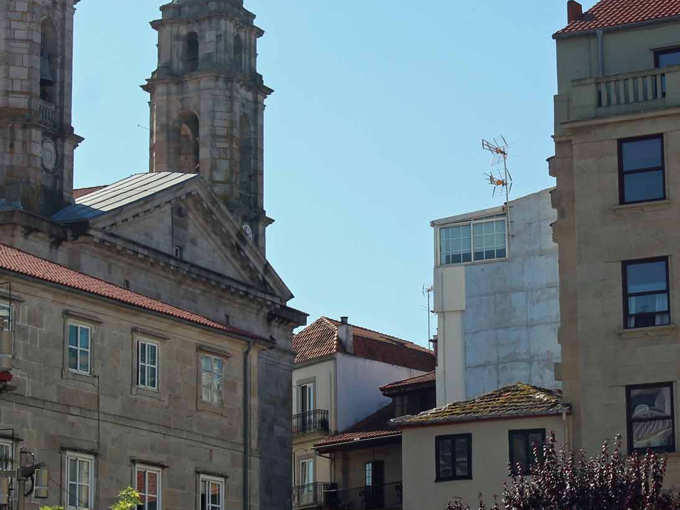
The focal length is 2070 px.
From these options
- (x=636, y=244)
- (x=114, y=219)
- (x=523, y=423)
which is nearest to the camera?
(x=636, y=244)

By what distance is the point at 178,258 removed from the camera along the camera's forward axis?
2760 inches

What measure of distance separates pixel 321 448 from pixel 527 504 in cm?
3701

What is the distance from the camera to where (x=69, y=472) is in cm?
4941

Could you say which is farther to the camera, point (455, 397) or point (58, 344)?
point (455, 397)

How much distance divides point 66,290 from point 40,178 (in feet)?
59.4

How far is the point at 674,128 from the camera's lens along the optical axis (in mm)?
43882

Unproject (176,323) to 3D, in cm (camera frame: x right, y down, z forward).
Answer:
(-418, 176, 5327)

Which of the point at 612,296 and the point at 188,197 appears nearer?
the point at 612,296

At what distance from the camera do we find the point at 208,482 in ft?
178

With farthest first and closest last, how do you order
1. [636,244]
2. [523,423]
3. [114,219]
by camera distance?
[114,219]
[523,423]
[636,244]

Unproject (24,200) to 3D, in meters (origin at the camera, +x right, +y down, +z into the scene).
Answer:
(-10.04, -1.73, 66.36)

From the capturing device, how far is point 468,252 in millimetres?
74871

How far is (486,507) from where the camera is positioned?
151ft

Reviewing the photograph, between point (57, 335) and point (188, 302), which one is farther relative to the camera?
point (188, 302)

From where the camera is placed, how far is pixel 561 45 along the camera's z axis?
1845 inches

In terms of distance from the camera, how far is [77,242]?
214 ft

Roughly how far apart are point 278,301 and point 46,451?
27.1m

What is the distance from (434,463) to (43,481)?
11163mm

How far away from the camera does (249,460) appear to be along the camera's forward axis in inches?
2201

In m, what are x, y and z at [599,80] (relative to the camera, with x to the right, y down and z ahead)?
(5.67, -3.83, 45.03)

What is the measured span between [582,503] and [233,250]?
39.5 metres

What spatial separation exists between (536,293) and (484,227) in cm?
358
